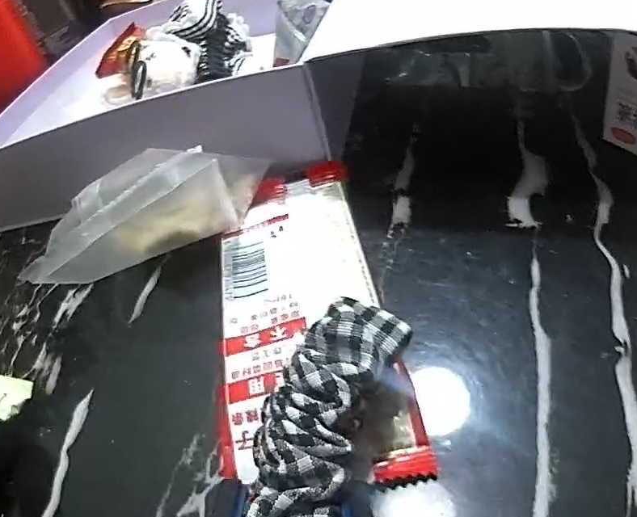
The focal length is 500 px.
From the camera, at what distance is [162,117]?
203mm

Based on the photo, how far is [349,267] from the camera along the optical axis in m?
0.167

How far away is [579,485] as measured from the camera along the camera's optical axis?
10.9 centimetres

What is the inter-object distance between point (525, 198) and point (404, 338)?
103mm

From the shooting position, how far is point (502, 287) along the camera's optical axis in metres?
0.161

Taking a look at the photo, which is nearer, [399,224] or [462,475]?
[462,475]

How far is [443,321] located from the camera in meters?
0.156

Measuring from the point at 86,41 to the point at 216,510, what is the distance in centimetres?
39.4

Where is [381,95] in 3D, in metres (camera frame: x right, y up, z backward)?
(0.036, 0.094, -0.272)

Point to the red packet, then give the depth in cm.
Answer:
[302, 296], 16.3 cm

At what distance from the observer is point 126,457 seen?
0.144 metres

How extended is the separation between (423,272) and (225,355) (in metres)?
0.073

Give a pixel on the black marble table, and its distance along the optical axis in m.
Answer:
(584,377), 0.131 m

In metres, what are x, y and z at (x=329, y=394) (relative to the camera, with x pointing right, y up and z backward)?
(0.003, -0.031, -0.109)

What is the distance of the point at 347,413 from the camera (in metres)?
0.109

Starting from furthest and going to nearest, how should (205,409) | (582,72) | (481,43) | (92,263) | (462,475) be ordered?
1. (481,43)
2. (582,72)
3. (92,263)
4. (205,409)
5. (462,475)

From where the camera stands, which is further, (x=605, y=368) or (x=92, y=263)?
(x=92, y=263)

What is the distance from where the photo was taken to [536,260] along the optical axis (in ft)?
0.546

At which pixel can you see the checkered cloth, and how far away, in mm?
(310, 449), 103 mm

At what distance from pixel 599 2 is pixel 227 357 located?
0.658 feet
